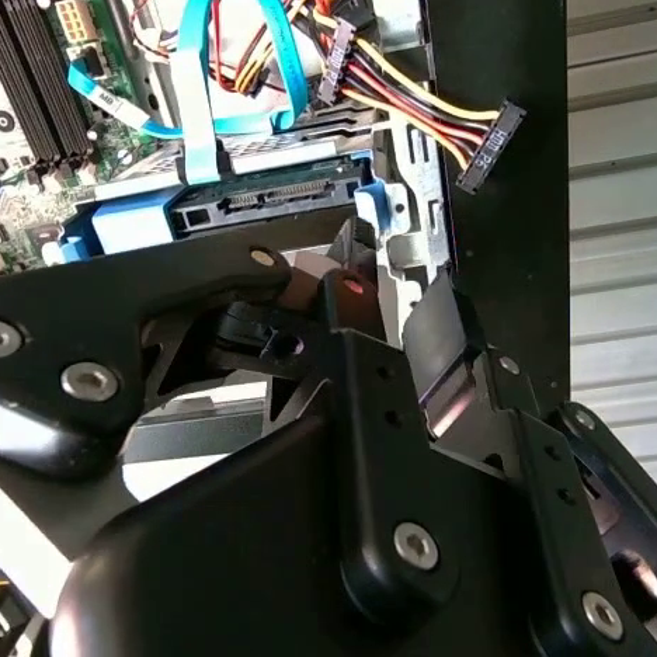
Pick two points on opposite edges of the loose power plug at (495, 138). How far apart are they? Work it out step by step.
True size ≈ 2.4 cm
Edges: (463, 190), (517, 106)
Size in the image = sqrt((517 - 463)^2 + (190 - 106)^2) = 100 px
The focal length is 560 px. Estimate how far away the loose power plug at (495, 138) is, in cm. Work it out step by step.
Distance from the camera = focal length * true size / size in the image = 560 * 2.4 / 100 = 13.4 cm
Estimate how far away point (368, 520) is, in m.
0.07
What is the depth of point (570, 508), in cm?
8.6
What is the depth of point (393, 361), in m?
0.10
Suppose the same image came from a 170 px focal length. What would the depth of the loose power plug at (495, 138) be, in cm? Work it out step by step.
Distance from the camera = focal length * true size / size in the image = 170 * 2.4 / 100 = 4.1 cm
